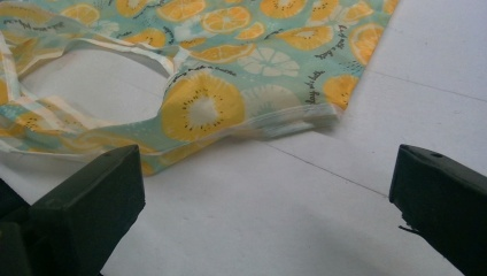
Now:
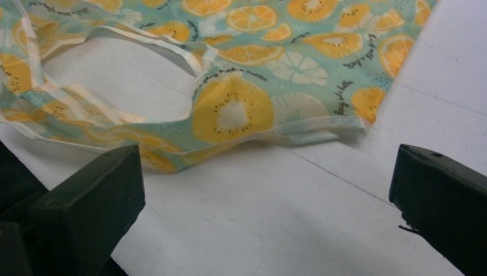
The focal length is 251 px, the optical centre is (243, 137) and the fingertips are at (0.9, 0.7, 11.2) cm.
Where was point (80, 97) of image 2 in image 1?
[56, 108]
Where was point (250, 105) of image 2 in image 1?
[220, 100]
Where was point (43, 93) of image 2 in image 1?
[16, 106]
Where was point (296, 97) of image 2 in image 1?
[267, 89]
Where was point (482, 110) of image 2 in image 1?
[453, 90]
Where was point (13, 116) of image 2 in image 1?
out of view
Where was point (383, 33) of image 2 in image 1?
[352, 24]
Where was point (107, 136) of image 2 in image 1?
[85, 144]
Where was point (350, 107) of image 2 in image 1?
[322, 95]
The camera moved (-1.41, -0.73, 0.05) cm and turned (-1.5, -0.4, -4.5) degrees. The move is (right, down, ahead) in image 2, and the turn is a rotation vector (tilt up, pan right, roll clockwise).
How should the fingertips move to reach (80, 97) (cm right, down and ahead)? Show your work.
Match in image 1: (56, 108)
Lens distortion: small
Corrected for the turn = (56, 108) rotated by (1.5, 0.4, 4.5) degrees = (61, 87)
Disparity in x = 61 - 80 = -19 px
Pixels from centre = 61 - 243 = -182 px
Depth = (focal length * move right - pixels from centre * move ahead) / disparity = (251 * (-1.41) - (-182) * 0.05) / (-19) = (-353.91 - (-9.1)) / (-19) = -344.81 / (-19) = 18.1 cm
Right of the camera = (x - centre x) * depth / focal length = (80 - 243) * 18.1 / 251 = -11.8 cm
Down from the camera = (y - centre y) * depth / focal length = (97 - 137) * 18.1 / 251 = -2.9 cm
Offset = (right, down, depth) - fingertips = (-11.8, -2.9, 18.1) - (0.9, 0.7, 11.2) = (-12.7, -3.6, 6.9) cm
Between the fingers? no
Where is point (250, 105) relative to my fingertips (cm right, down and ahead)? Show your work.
Match in image 1: (220, 100)
Lens distortion: small
Corrected for the turn = (220, 100) rotated by (1.5, 0.4, 4.5) degrees = (225, 92)
Disparity in x = 225 - 250 = -25 px
Pixels from centre = 225 - 243 = -18 px
Depth = (focal length * move right - pixels from centre * move ahead) / disparity = (251 * (-1.41) - (-18) * 0.05) / (-25) = (-353.91 - (-0.9)) / (-25) = -353.01 / (-25) = 14.1 cm
Right of the camera = (x - centre x) * depth / focal length = (250 - 243) * 14.1 / 251 = 0.4 cm
Down from the camera = (y - centre y) * depth / focal length = (105 - 137) * 14.1 / 251 = -1.8 cm
Offset = (right, down, depth) - fingertips = (0.4, -1.8, 14.1) - (0.9, 0.7, 11.2) = (-0.5, -2.5, 2.9) cm
Between the fingers? no
